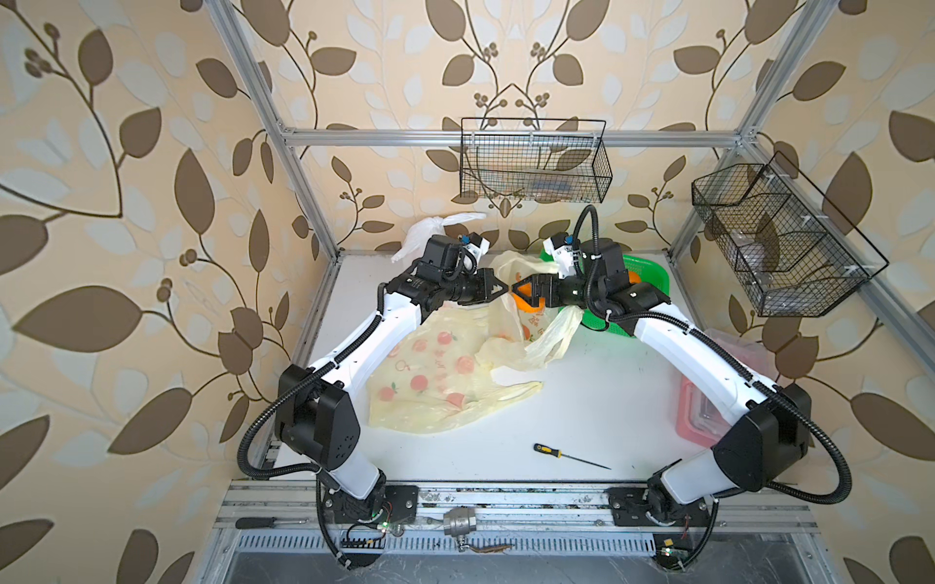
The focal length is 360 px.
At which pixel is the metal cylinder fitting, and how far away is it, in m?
(459, 521), 0.700 m
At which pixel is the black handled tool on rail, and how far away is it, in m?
(268, 521), 0.725 m
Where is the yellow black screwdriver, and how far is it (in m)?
(538, 447), 0.820 m
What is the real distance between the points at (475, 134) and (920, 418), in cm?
99.7
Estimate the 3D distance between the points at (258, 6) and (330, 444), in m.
0.881
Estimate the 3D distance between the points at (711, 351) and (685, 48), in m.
0.694
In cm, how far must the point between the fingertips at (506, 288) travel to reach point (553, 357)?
18.0
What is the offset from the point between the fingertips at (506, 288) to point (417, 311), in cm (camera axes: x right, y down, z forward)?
-15.8, 3.7, -21.7
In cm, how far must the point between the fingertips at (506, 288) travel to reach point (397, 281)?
27.4
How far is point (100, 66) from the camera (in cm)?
52.7
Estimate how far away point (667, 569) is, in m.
0.691
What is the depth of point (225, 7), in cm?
72.6
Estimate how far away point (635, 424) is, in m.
0.868
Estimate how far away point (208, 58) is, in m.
0.717
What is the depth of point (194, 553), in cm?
69.0
